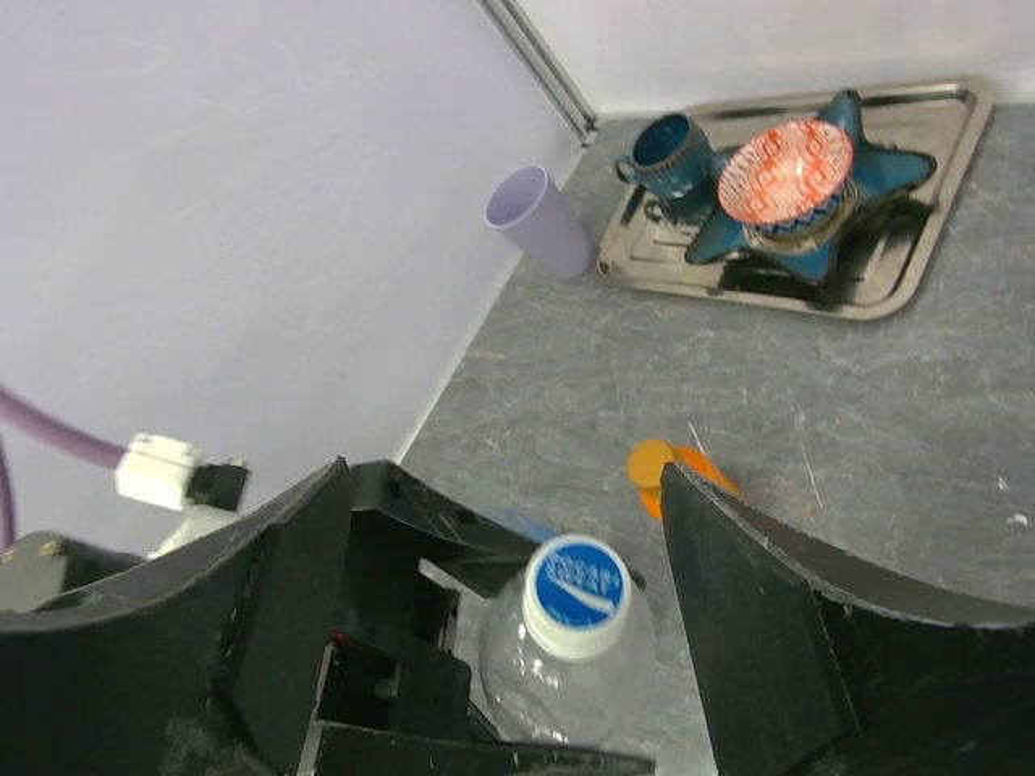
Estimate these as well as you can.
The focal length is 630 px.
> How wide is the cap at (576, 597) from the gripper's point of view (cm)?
3.0
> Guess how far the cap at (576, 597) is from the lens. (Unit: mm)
174
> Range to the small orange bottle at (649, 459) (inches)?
18.3
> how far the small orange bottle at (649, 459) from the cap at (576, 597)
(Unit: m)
0.303
